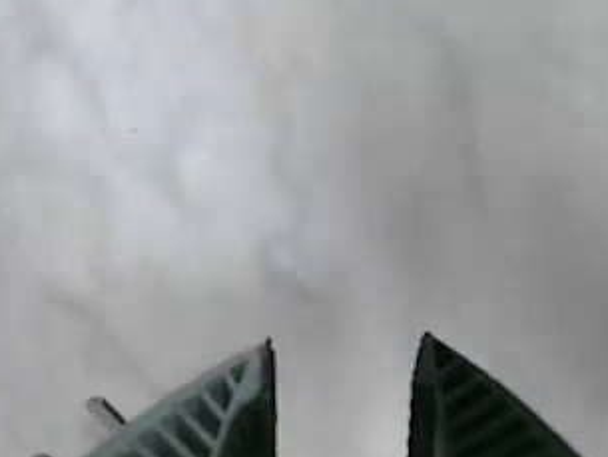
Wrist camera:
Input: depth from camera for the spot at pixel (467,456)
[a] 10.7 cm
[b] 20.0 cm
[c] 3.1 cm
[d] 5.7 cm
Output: [a] 10.7 cm
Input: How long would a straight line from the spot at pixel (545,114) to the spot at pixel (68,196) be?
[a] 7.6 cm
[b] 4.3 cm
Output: [a] 7.6 cm
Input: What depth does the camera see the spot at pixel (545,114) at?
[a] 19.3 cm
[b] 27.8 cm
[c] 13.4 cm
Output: [c] 13.4 cm
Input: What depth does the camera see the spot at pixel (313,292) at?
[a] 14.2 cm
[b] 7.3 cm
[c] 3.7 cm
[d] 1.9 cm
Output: [a] 14.2 cm
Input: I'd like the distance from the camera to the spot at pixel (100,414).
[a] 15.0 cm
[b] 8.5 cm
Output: [a] 15.0 cm
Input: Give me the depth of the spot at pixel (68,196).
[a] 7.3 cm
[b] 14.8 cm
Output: [b] 14.8 cm
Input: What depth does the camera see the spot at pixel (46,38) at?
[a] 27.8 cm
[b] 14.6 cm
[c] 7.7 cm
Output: [b] 14.6 cm
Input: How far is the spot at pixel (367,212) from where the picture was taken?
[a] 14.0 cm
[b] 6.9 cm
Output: [a] 14.0 cm
